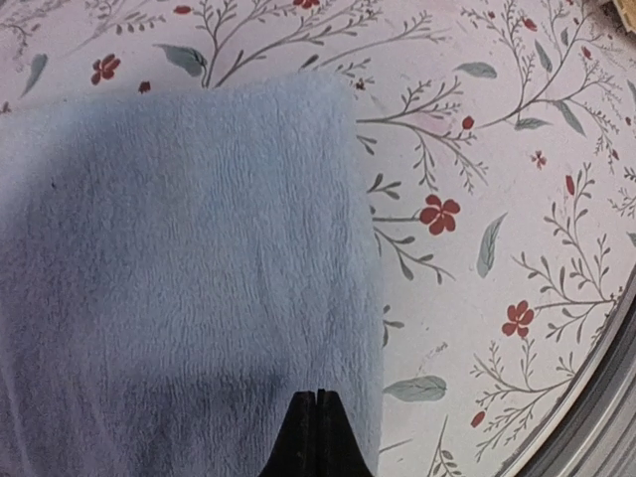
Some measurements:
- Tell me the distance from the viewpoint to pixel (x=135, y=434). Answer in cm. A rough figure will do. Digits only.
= 10
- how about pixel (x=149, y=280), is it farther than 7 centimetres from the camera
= Yes
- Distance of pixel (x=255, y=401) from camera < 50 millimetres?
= No
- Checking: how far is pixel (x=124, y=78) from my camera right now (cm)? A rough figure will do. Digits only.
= 13
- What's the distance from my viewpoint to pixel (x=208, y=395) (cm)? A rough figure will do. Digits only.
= 11
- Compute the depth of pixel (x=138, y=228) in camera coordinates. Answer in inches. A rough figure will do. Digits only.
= 4
